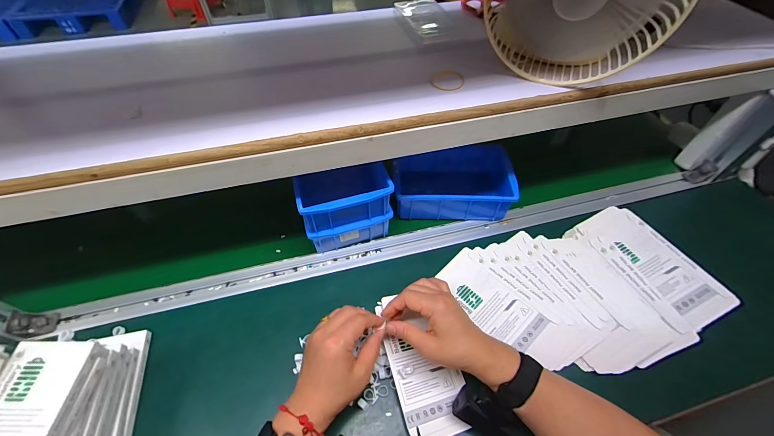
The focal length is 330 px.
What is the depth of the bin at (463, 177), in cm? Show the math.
Edge pixels: (393, 181), (518, 181)
True size ≈ 22.1 cm
Size in the image = 518 - 393 = 125 px
Depth = focal length × true size / size in the image = 330 × 22.1 / 125 = 58.3 cm
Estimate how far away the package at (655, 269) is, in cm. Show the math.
Edge pixels: (592, 216), (721, 316)
True size ≈ 23.3 cm
Size in the image = √((721 - 592)² + (316 - 216)²) = 163 px
Depth = focal length × true size / size in the image = 330 × 23.3 / 163 = 47.2 cm
